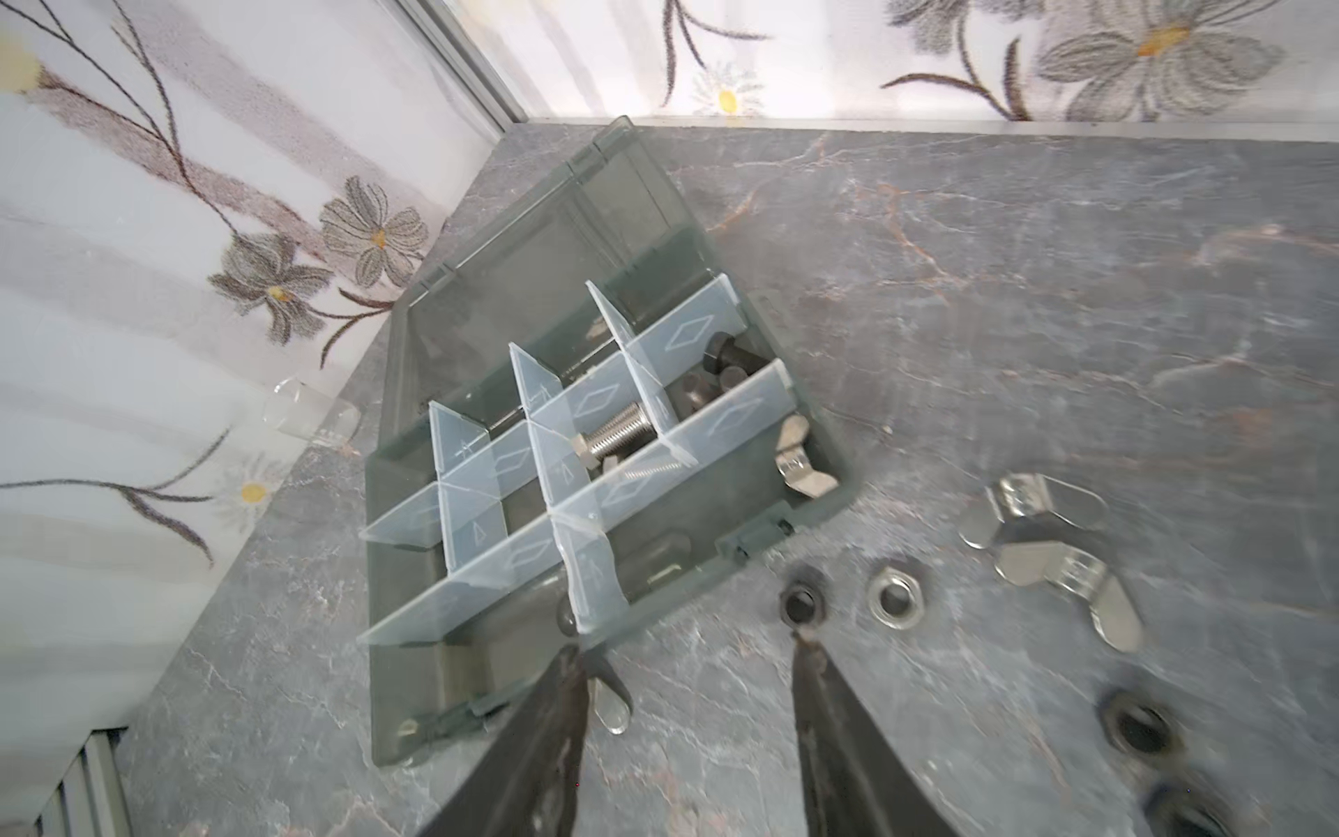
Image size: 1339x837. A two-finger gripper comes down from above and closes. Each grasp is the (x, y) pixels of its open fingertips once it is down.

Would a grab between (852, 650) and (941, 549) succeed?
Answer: Yes

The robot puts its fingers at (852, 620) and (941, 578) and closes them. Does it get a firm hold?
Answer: Yes

